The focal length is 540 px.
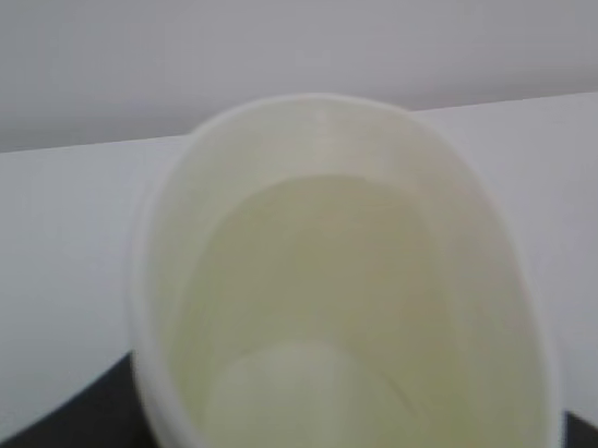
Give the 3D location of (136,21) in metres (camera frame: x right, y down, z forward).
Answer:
(-0.080, -0.100, 0.260)

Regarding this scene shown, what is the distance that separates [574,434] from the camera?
7.3 centimetres

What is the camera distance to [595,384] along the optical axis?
0.17 meters

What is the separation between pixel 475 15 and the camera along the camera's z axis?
0.29 meters

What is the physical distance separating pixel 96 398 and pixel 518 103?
0.969 feet

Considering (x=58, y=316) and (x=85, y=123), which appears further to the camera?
(x=85, y=123)

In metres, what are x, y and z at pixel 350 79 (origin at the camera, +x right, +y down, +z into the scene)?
(0.030, -0.083, 0.303)

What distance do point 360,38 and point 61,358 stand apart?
212 millimetres

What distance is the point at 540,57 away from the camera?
0.32 m

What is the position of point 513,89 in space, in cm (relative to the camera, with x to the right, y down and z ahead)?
(13.2, -8.3, 32.9)

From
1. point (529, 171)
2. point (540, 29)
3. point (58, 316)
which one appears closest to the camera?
point (58, 316)

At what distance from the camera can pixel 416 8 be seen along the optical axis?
0.920 feet

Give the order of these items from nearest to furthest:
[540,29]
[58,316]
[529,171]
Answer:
[58,316] < [529,171] < [540,29]

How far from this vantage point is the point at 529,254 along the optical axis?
8.27 inches

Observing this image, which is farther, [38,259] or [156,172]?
[156,172]

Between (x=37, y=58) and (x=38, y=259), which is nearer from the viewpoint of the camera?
(x=38, y=259)

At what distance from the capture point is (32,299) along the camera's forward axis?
0.633 ft

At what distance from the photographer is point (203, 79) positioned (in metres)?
0.29

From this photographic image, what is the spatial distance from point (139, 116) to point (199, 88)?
3.7cm

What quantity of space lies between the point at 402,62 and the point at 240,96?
0.09m

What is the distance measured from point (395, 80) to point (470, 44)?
0.05 meters

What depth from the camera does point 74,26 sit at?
0.26 meters
